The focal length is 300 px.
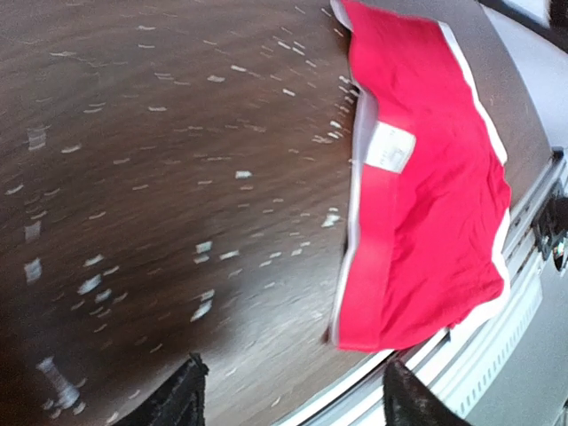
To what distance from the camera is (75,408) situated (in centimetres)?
12.0

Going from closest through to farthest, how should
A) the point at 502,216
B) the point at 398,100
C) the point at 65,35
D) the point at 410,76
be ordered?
the point at 65,35 → the point at 398,100 → the point at 410,76 → the point at 502,216

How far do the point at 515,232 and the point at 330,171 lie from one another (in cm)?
28.3

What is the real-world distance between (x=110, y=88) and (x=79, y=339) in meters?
0.152

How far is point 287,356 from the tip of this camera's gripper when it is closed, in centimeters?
9.1

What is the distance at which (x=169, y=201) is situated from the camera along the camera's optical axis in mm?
161

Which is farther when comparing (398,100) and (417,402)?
(398,100)

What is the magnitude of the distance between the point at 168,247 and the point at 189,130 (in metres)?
0.071

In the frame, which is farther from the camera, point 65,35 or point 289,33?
point 289,33

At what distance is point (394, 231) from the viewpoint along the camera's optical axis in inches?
8.49

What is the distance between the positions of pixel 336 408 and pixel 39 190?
24.6 centimetres

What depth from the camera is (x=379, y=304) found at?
20.0cm

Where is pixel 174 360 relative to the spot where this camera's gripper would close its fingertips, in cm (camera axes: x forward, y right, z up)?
(5.7, -6.9, -2.8)

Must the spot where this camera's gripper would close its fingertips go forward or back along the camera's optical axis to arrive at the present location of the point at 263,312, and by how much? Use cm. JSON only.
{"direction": "forward", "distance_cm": 8.1}

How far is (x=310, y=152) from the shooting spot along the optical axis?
201mm

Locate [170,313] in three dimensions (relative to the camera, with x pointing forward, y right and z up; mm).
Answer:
(153, -69, -52)

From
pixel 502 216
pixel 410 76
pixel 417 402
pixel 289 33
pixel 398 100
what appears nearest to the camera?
pixel 417 402

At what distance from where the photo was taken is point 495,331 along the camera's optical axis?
0.883 feet

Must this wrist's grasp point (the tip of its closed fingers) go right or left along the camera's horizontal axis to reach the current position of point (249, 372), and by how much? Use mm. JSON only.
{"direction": "left", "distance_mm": 27}

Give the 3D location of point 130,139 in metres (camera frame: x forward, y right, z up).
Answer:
(0.154, -0.096, 0.048)

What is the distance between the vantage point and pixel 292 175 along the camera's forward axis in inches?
7.59

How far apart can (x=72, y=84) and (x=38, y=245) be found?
10.1cm

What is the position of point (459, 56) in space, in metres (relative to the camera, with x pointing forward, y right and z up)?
(0.299, 0.212, 0.210)

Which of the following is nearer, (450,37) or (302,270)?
(302,270)

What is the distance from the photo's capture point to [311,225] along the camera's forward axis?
7.64 inches

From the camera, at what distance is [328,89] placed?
21.4 centimetres

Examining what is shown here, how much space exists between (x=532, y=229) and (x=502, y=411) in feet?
0.844
